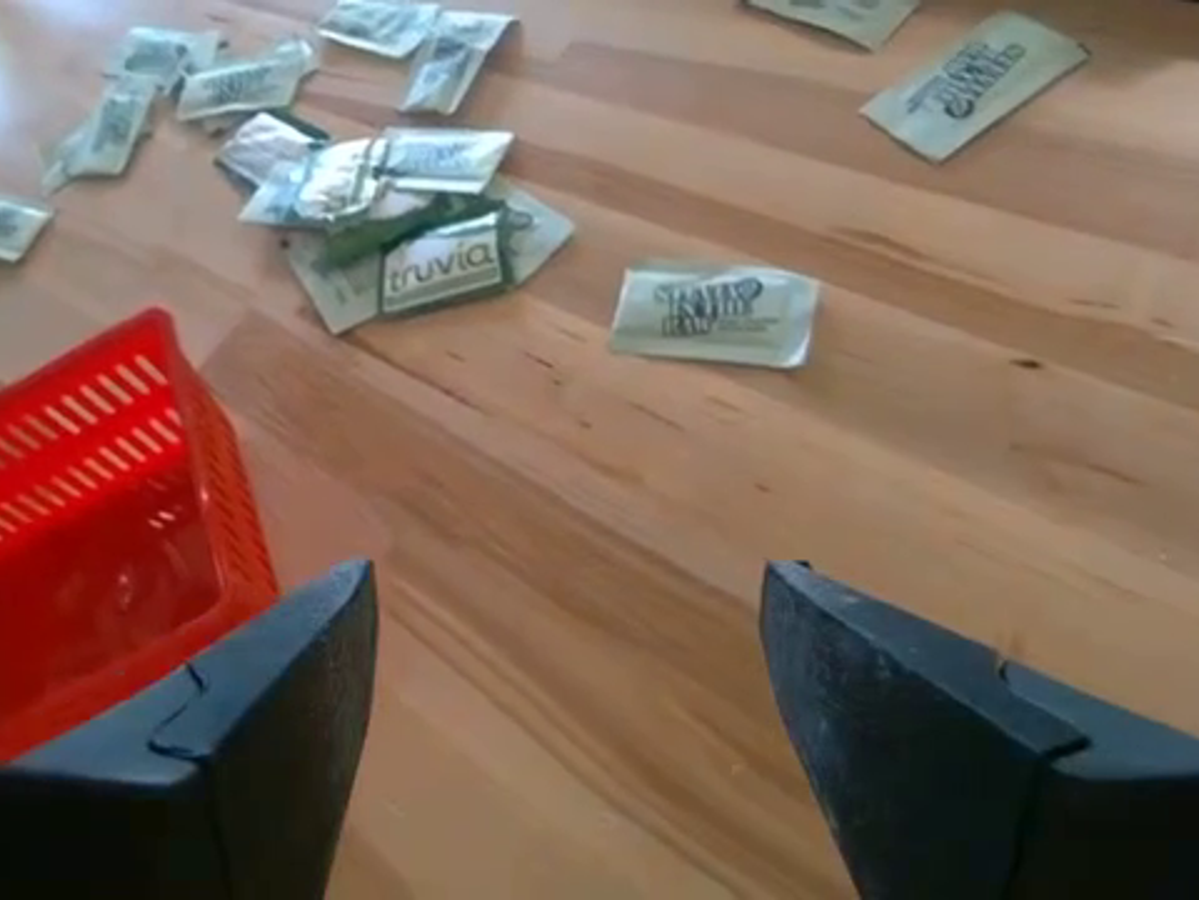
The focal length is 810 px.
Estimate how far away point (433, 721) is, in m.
0.231
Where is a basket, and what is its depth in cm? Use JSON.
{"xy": [26, 563], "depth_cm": 29.8}
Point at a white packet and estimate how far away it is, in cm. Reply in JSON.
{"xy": [1015, 58], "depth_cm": 26.7}
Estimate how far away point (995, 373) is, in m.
0.226
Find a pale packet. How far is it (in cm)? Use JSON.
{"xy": [448, 63], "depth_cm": 34.3}
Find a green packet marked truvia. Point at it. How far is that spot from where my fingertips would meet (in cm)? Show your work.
Where the fingertips would meet: at (578, 590), depth: about 10.9 cm
Green packet marked truvia: at (448, 266), depth: about 29.6 cm
Forward = object depth - fingertip depth = 29.6 - 10.9 = 18.7 cm
Right of the fingertips: about -2.9 cm
Down from the fingertips: about -8.7 cm
Distance = sqrt(forward^2 + right^2 + down^2) = sqrt(18.7^2 + (-2.9)^2 + (-8.7)^2) = 20.8 cm
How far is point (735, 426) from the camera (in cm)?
24.3
